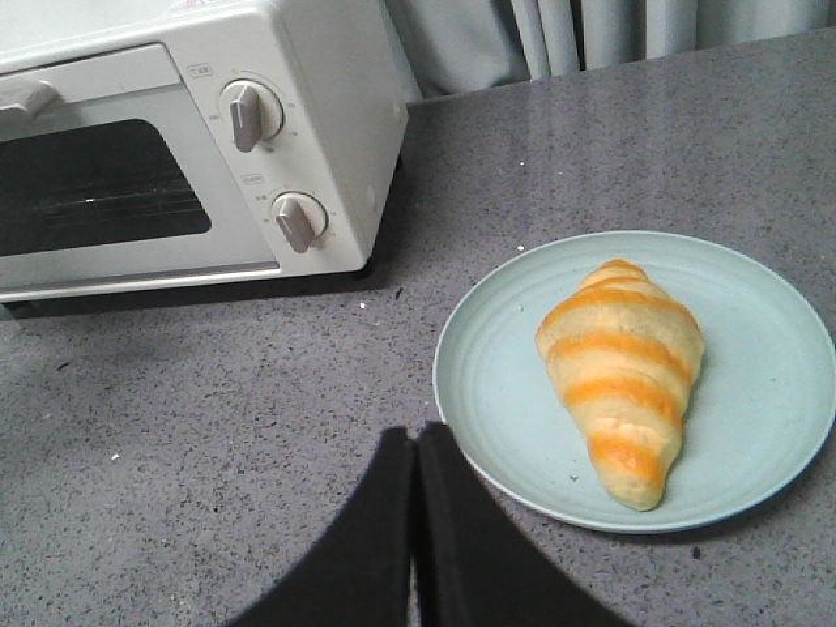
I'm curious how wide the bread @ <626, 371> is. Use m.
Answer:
That'd be about 0.076 metres.
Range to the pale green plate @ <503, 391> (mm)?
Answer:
366 millimetres.
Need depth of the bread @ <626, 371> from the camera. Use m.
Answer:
I'd estimate 0.308 metres.
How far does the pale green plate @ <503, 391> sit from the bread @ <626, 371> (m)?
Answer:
~0.079 metres
